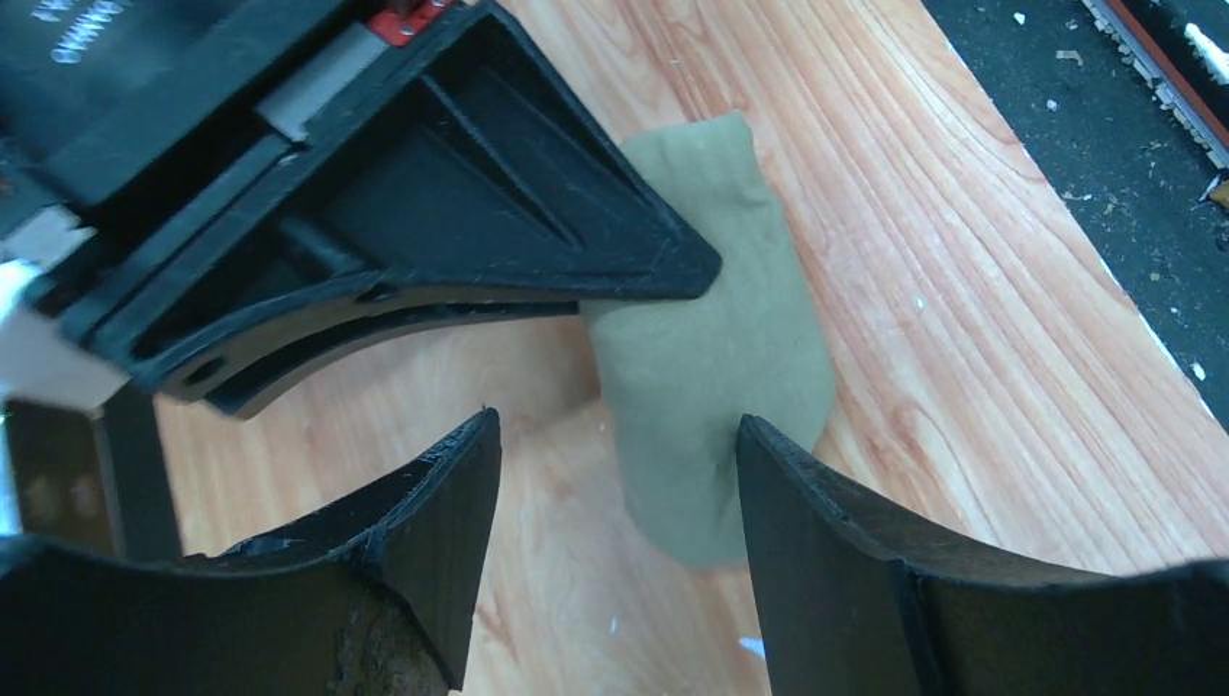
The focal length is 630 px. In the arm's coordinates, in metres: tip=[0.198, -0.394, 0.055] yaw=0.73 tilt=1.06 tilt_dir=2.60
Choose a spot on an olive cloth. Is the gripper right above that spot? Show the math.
Olive cloth: at (710, 358)
Where the gripper would land: (640, 427)
Error right in the picture ≈ 0.016 m
Error up in the picture ≈ 0.018 m
Picture right, in the arm's axes = (cos(yaw), sin(yaw)) = (cos(0.73), sin(0.73)) = (0.745, 0.667)
Picture up, in the arm's axes = (-sin(yaw), cos(yaw)) = (-0.667, 0.745)
Move = error right * picture right + error up * picture up = 0.016 * (0.745, 0.667) + 0.018 * (-0.667, 0.745) = (0.000, 0.024) m
New position = tip + move = (0.198, -0.394) + (0.000, 0.024) = (0.198, -0.370) m
Length of the move = sqrt(0.000^2 + 0.024^2) = 0.024 m
Lined up (within 0.02 m)? 0.024 >= 0.02, so no
